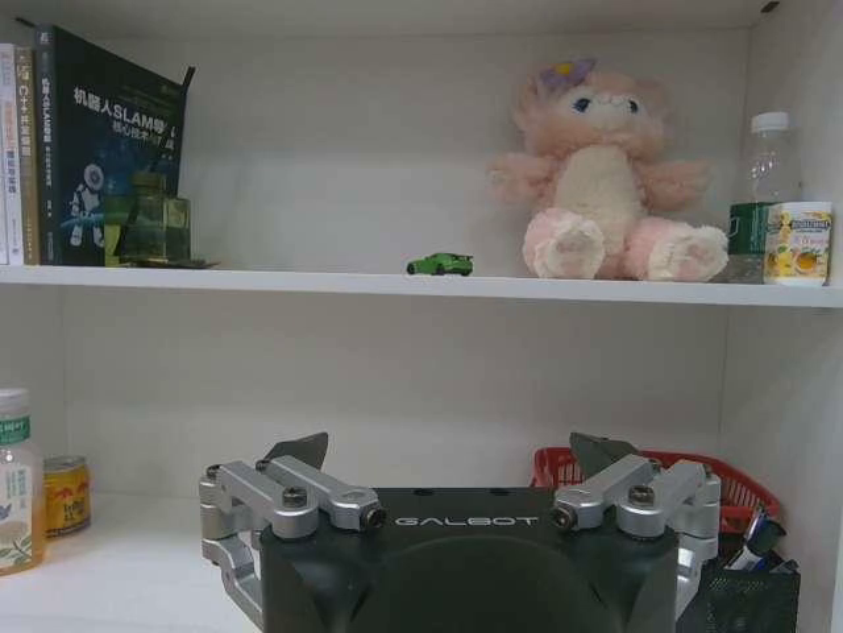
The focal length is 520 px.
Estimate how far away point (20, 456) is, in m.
0.579
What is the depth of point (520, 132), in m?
0.690
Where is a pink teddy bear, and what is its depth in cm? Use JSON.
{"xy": [605, 178], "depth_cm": 57.0}
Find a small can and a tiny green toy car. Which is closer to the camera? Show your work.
Small can: at (61, 495), depth ≈ 64.8 cm
Tiny green toy car: at (441, 264), depth ≈ 53.6 cm
Depths: 53.6 < 64.8
Closer: tiny green toy car
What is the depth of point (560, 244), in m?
0.491
